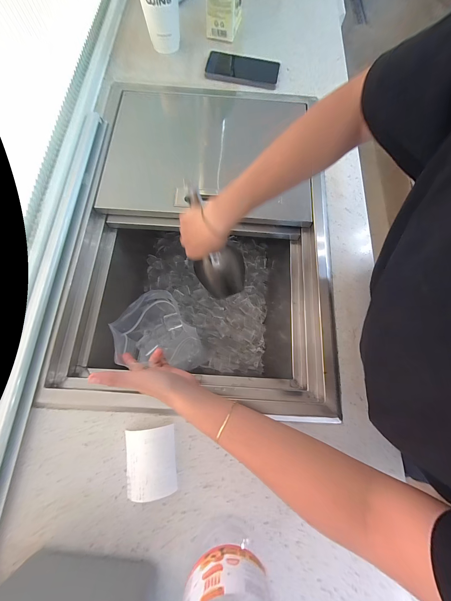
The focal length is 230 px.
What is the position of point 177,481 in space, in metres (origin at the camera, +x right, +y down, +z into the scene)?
(-0.062, 0.236, 0.304)

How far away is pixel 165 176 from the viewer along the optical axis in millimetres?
658

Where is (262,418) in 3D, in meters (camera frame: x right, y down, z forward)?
(0.043, 0.137, 0.270)

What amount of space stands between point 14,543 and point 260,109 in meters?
0.809

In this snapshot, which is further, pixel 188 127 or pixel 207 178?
pixel 207 178

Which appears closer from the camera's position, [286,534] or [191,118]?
[286,534]

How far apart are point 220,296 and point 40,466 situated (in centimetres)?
38.0

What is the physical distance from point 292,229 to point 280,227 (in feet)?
0.074

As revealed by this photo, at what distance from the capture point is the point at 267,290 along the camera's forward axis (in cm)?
65.7

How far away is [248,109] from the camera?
1.647 feet

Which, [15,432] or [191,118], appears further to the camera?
[191,118]

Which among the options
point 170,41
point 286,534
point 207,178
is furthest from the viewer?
point 207,178

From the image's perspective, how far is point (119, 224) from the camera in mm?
435

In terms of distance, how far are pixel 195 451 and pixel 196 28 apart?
32.93 inches

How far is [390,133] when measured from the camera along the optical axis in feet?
0.808

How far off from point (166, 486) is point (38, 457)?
0.175 metres

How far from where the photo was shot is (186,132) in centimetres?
56.3

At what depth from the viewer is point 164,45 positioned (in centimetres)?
50.2

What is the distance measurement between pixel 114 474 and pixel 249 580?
194 millimetres

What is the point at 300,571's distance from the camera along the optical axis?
11.10 inches

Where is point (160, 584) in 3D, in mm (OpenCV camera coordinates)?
(-76, 332, 273)

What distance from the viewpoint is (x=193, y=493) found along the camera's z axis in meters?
0.302

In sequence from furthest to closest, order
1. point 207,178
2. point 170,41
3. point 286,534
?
point 207,178 > point 170,41 > point 286,534
